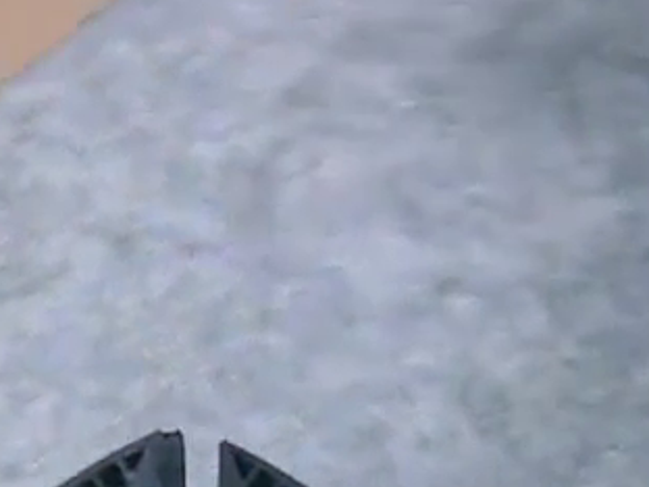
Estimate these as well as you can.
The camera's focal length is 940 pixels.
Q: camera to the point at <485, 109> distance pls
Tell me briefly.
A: Close to 27.2 cm.
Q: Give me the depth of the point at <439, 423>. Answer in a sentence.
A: That's 26.3 cm.
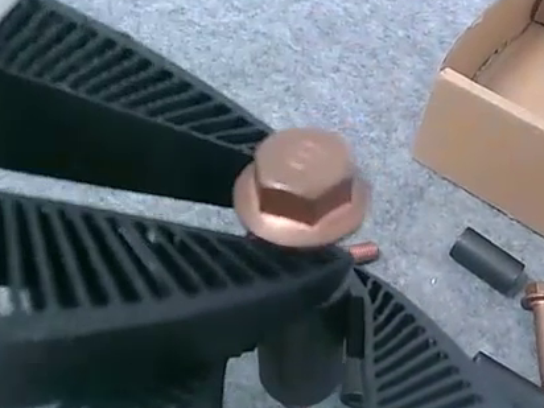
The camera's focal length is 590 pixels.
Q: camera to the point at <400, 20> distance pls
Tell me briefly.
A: Close to 41.7 cm.
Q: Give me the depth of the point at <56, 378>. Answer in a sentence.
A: That's 7.6 cm.
